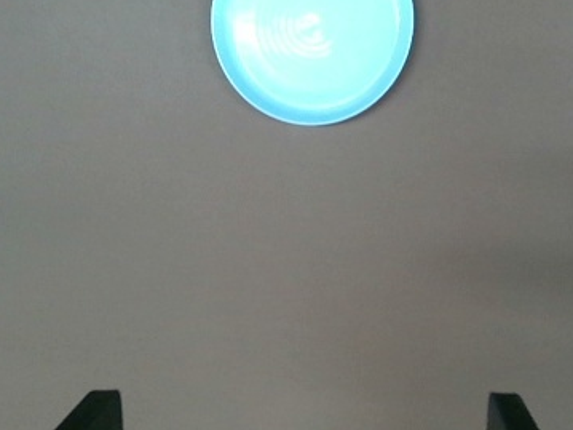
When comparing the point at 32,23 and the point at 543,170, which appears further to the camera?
the point at 32,23

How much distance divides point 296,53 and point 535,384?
398mm

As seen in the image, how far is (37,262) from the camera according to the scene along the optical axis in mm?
673

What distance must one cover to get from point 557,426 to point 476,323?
135 millimetres

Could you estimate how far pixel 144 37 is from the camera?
60.3cm

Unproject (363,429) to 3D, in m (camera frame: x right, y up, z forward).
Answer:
(0.080, -0.221, 0.642)

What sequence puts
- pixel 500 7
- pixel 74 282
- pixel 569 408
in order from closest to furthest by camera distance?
pixel 500 7, pixel 569 408, pixel 74 282

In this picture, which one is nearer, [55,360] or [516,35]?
[516,35]

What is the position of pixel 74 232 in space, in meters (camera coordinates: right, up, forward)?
(-0.217, -0.017, 0.658)

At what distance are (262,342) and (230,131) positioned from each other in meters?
0.22

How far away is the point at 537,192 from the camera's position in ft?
1.84

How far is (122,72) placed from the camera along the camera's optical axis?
614 mm

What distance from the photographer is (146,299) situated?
25.93 inches

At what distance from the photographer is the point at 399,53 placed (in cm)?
54.7

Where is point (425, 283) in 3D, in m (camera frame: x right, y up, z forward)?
(0.137, -0.067, 0.600)

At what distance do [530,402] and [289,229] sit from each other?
0.30 m

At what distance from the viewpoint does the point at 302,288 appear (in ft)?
2.05

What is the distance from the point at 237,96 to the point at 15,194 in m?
0.26

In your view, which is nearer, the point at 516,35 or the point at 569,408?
the point at 516,35

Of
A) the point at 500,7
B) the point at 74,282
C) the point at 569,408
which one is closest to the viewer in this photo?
the point at 500,7

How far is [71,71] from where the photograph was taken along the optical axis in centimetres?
62.4

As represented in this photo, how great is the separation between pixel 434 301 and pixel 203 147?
272 millimetres

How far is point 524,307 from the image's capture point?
58.6cm
